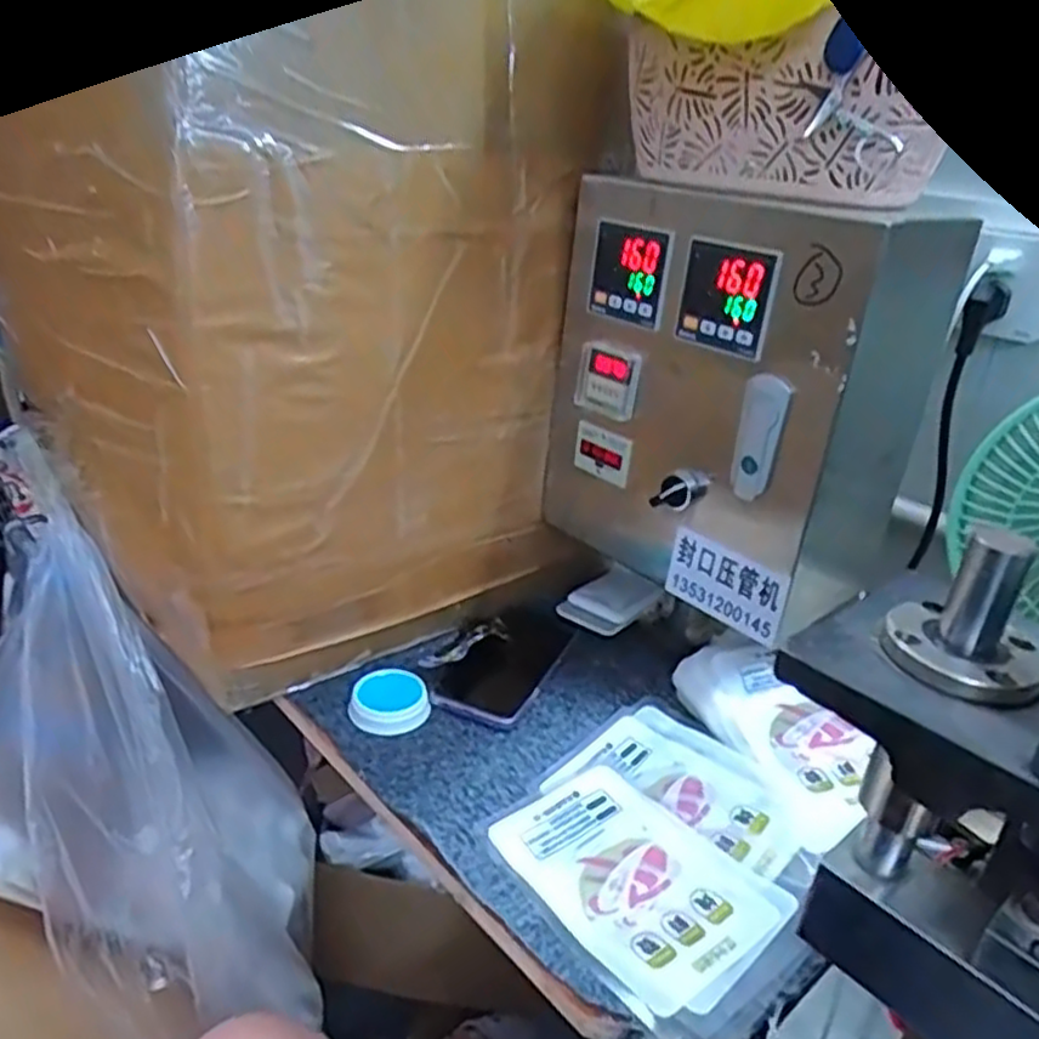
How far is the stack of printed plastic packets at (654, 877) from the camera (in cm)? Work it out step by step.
Opposite edges: (522, 807), (709, 1000)
Actual span ≈ 17.4 cm
Span in pixels = √((709 − 522)² + (1000 − 807)²) = 269 px
Focal length ≈ 820 px
Depth = focal length × actual span / span in pixels = 820 × 17.4 / 269 = 53.0 cm
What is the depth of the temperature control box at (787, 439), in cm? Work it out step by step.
Opposite edges: (816, 207), (763, 646)
Actual span ≈ 35.4 cm
Span in pixels = √((816 − 763)² + (646 − 207)²) = 442 px
Depth = focal length × actual span / span in pixels = 820 × 35.4 / 442 = 65.7 cm
